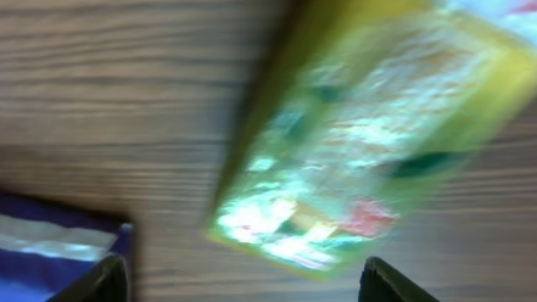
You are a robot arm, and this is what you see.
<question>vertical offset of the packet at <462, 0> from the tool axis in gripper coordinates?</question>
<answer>Up 6.1 centimetres.</answer>
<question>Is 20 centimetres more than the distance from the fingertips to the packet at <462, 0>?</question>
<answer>Yep.</answer>
